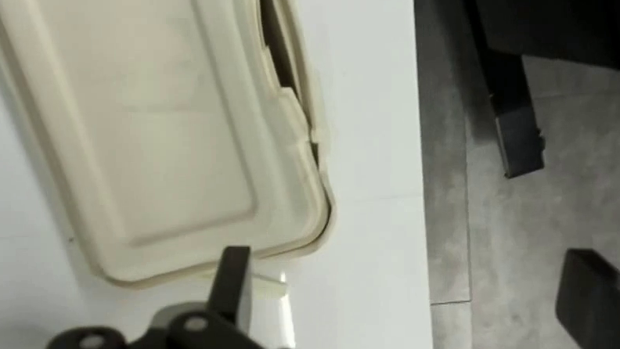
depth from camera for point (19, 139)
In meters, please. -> 0.366 m.
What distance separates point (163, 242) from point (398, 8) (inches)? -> 8.3 in.
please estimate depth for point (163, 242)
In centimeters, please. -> 38.1 cm.
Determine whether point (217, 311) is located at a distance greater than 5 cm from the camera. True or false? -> True.
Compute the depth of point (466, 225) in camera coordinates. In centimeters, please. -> 113.3 cm.
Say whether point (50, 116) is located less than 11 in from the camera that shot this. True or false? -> False.
